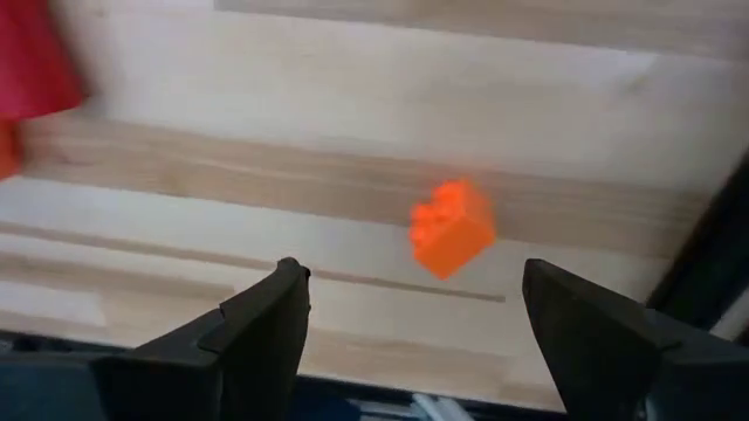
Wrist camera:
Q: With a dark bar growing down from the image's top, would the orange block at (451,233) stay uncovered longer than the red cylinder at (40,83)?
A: yes
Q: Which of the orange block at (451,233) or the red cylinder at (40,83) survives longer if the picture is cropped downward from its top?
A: the orange block
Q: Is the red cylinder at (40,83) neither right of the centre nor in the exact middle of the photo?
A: yes
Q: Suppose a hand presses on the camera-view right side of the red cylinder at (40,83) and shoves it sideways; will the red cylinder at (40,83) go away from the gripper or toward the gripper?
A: away from the gripper
